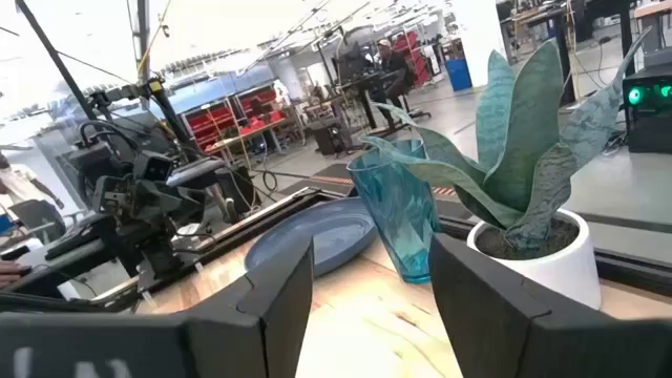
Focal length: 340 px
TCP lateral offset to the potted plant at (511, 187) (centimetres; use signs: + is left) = -11.5
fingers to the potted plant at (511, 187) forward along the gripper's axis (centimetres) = 13.9
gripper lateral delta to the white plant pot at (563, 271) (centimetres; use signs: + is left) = -16.4
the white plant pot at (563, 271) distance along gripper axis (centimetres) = 13.1
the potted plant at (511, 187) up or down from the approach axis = down
